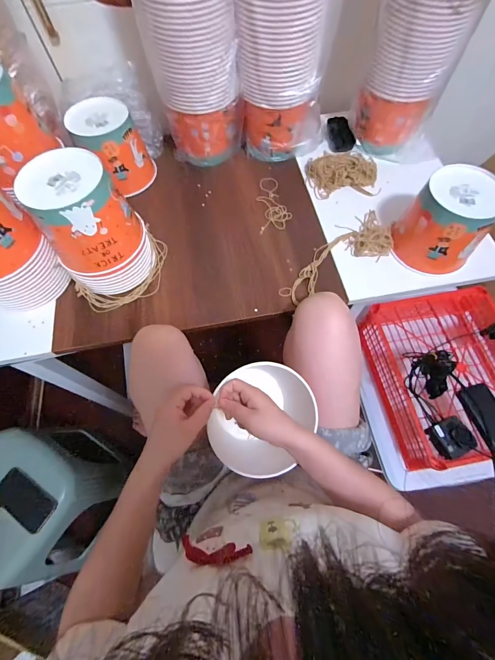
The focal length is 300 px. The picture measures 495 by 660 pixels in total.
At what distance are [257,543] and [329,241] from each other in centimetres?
55.7

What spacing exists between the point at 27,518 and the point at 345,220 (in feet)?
3.304

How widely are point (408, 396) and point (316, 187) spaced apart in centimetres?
58.5

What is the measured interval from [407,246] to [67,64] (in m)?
0.833

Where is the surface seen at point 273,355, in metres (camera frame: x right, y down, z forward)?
(0.049, 0.049, 0.578)

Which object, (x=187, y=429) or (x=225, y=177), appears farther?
(x=225, y=177)

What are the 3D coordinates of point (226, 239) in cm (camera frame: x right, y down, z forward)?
(-4.7, -20.0, 66.8)

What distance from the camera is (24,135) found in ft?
1.739

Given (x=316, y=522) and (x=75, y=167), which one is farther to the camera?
(x=75, y=167)

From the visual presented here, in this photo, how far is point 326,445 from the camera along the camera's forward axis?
0.412 m

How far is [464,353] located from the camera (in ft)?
2.839

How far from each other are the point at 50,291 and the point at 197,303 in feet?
0.936

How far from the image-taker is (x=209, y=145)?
71.8 cm

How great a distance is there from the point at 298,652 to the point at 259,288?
0.501 metres

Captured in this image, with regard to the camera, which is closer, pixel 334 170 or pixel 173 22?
pixel 173 22

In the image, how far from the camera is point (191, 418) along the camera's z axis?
1.295 feet

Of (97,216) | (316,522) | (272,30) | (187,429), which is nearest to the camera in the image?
(316,522)

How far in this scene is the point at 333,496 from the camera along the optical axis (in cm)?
41.0

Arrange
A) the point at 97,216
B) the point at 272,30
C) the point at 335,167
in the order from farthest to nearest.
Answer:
the point at 335,167, the point at 272,30, the point at 97,216

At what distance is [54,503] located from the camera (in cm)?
72.0

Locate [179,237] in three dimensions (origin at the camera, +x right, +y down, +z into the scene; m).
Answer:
(-0.148, -0.204, 0.665)

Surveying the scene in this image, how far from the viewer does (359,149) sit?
758 mm

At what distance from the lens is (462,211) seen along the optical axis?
51.2 centimetres
